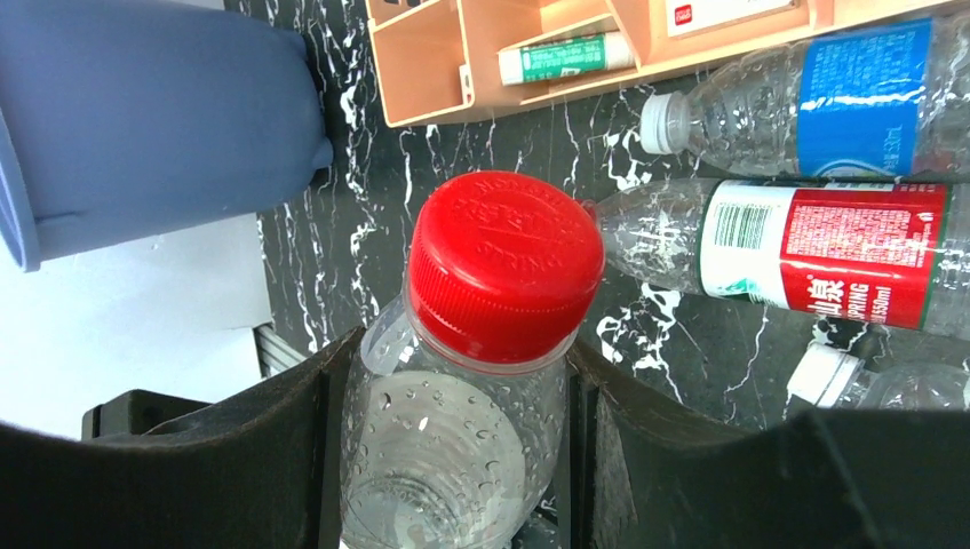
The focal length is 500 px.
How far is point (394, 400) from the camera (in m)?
0.110
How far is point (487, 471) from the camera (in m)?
0.111
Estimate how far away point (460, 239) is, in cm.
9.2
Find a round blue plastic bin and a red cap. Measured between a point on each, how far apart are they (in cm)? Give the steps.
Round blue plastic bin: pixel (163, 137), depth ≈ 40.6 cm
Red cap: pixel (507, 245), depth ≈ 9.3 cm
Difference in the image plane ≈ 29.2 cm
Depth difference = 40.6 − 9.3 = 31.3 cm
Distance = √(difference in the image plane² + depth difference²) = √(29.2² + 31.3²) = 42.8 cm
